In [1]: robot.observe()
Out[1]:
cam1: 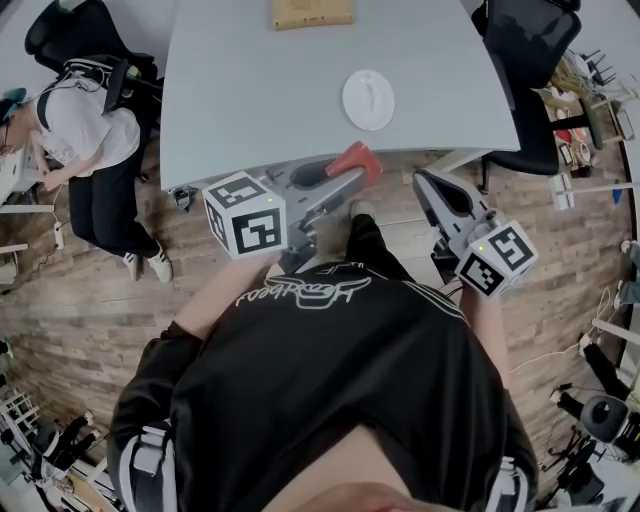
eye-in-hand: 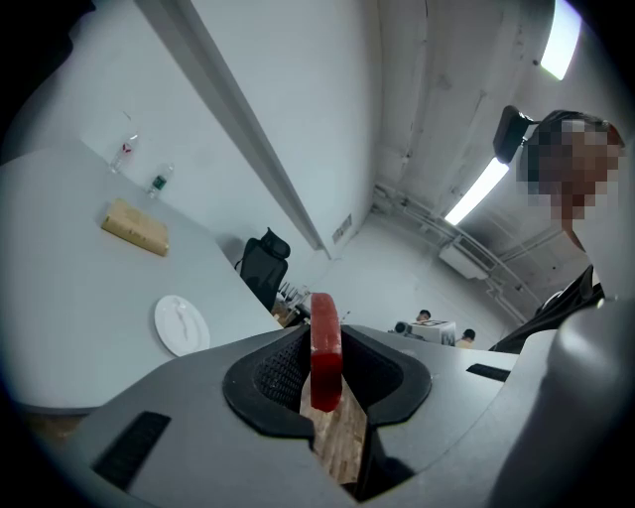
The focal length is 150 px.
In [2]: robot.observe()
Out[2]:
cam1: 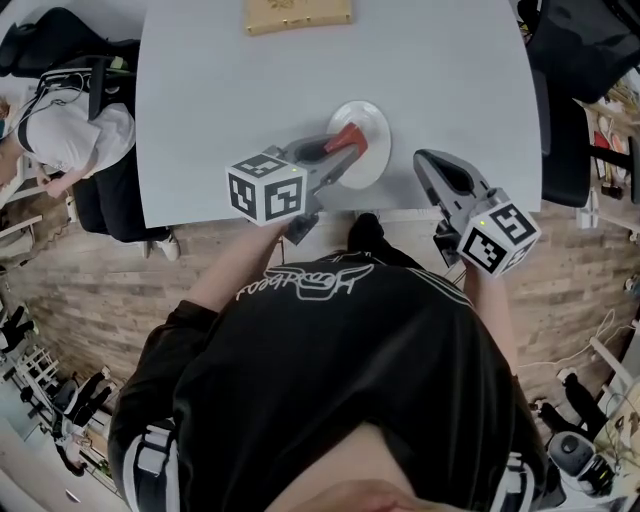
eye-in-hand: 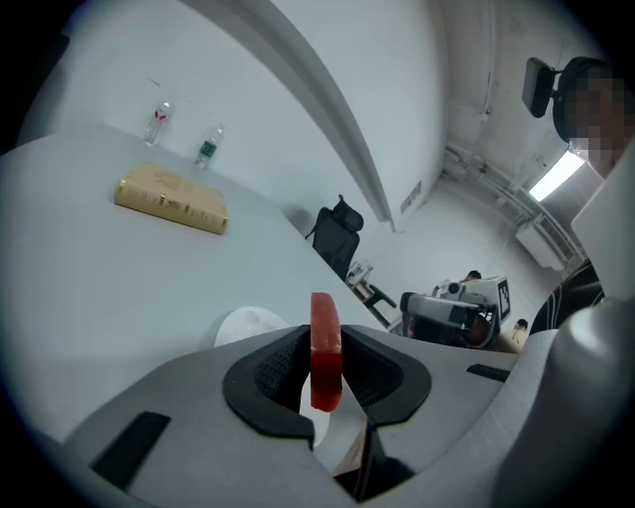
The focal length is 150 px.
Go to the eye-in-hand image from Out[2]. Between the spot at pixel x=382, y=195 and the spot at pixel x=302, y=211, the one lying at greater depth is the spot at pixel x=382, y=195.
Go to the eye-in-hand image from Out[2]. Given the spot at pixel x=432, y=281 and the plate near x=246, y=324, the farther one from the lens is the spot at pixel x=432, y=281.
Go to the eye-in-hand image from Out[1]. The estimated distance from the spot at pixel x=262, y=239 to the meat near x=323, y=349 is 1.13 meters.
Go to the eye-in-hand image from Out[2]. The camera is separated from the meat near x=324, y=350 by 0.07 meters.
